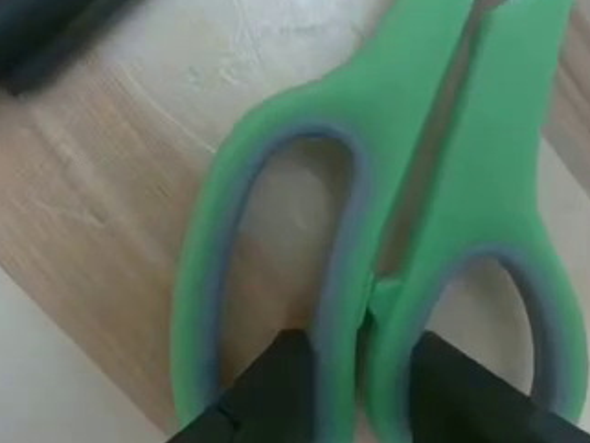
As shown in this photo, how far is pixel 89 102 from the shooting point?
93mm

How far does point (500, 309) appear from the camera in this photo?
106 millimetres

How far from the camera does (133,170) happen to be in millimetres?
95

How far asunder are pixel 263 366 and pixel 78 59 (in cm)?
5.4

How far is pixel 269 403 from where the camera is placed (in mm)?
75

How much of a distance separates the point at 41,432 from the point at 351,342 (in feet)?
0.170

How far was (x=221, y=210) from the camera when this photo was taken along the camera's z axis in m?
0.094

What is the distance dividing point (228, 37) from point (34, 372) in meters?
0.061

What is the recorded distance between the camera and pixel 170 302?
96 mm

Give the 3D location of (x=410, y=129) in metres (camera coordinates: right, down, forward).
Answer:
(0.018, -0.014, 0.096)

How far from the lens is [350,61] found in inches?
3.73

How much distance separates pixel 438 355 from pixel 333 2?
0.193 ft

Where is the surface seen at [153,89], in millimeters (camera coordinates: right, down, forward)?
(-22, -21, 95)

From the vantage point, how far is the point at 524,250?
99 mm

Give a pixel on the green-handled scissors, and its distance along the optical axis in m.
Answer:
(476,184), 0.097 m
